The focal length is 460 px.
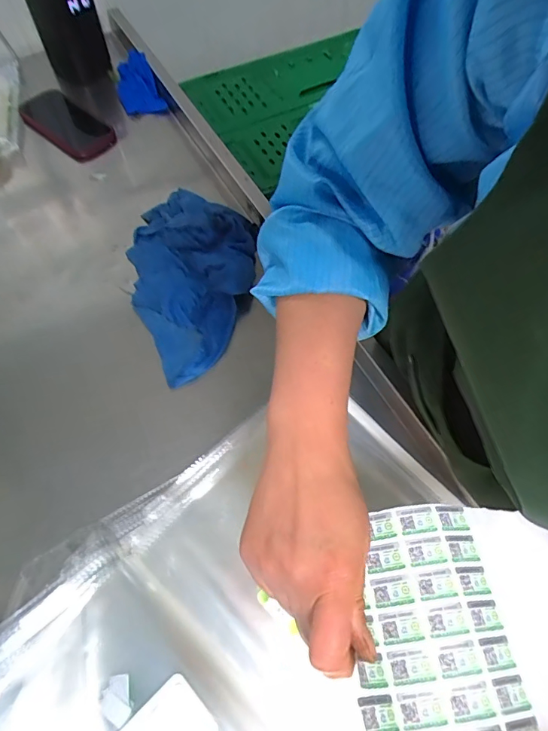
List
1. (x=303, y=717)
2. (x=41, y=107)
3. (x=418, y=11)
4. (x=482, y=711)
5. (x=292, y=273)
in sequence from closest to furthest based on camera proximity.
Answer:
(x=418, y=11) → (x=482, y=711) → (x=292, y=273) → (x=303, y=717) → (x=41, y=107)

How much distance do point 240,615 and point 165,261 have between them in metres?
0.404

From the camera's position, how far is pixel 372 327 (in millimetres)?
371

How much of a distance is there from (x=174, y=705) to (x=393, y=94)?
48.0 cm

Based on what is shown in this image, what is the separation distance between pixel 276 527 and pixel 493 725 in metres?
0.158

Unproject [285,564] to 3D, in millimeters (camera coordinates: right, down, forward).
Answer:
(6, 110, 253)

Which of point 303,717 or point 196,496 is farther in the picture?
point 196,496

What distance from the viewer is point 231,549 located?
1.534ft

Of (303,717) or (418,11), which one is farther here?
(303,717)

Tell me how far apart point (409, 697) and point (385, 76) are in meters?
0.347

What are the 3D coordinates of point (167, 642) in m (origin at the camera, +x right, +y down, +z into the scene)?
(-0.096, 0.249, 0.412)

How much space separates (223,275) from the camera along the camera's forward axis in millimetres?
572

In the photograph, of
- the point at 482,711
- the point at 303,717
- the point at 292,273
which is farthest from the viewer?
the point at 303,717

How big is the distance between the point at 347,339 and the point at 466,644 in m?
0.203

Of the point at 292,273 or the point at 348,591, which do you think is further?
the point at 292,273

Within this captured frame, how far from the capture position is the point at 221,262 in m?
0.572

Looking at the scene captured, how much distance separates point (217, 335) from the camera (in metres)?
0.575

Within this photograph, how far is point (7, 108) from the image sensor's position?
2.431 ft

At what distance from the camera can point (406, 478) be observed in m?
0.503

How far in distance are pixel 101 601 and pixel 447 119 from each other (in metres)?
0.464

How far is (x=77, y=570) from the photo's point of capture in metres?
0.444

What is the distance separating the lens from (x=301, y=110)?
0.963 meters

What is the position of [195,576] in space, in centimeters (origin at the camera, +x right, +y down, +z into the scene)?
(-7.8, 20.8, 45.1)
